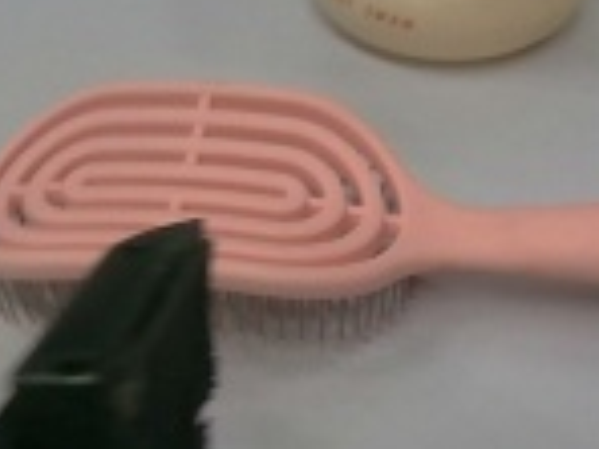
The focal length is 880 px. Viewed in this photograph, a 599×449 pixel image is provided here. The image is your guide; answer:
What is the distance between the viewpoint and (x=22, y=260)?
0.673 feet

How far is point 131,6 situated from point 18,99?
66 mm

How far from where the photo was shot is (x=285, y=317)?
0.755 ft

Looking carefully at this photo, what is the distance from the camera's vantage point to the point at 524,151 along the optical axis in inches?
10.82

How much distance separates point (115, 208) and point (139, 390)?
0.497 feet

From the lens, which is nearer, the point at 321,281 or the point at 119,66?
the point at 321,281

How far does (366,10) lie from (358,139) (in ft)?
0.270

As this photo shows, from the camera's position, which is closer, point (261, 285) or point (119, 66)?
point (261, 285)

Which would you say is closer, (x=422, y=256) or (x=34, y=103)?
(x=422, y=256)

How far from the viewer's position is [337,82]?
306 millimetres

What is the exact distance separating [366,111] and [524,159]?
5.5 centimetres

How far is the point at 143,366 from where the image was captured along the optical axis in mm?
74

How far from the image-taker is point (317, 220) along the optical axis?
0.217 meters

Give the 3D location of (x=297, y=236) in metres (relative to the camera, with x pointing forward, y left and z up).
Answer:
(0.213, 0.000, -0.003)

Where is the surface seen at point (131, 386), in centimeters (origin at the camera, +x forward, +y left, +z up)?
(7.2, 1.3, -1.3)

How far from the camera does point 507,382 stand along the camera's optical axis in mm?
214

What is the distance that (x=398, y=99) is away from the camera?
11.69 inches

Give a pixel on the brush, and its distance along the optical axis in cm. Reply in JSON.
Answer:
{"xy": [196, 184], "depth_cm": 22.7}
